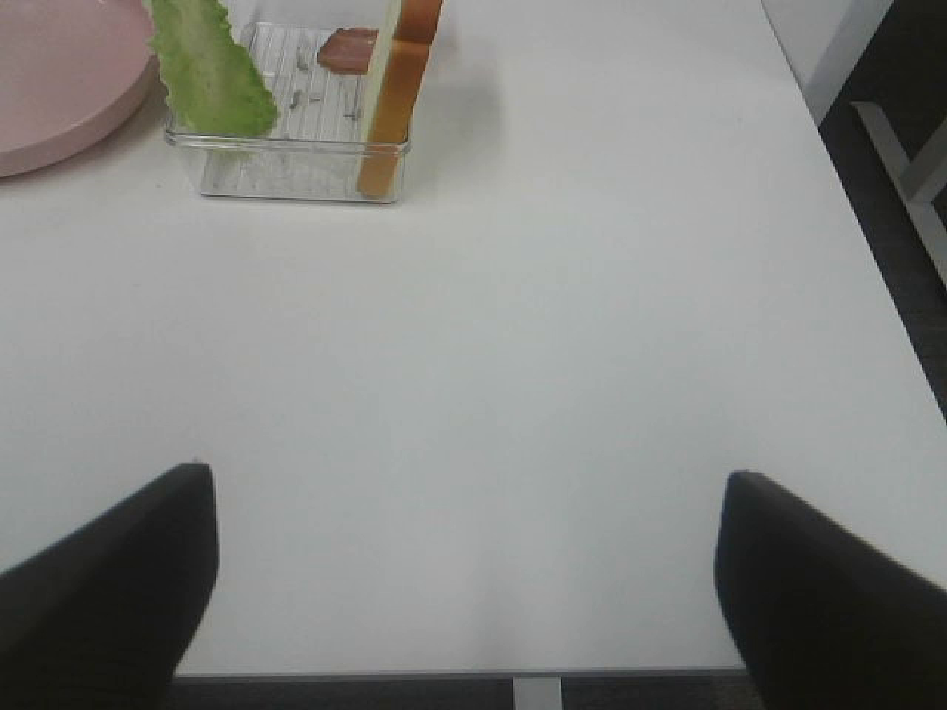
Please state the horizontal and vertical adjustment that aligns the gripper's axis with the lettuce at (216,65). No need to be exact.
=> Move 0.15 m left and 0.06 m up.
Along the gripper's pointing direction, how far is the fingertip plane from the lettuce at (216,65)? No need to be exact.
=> Approximately 0.39 m.
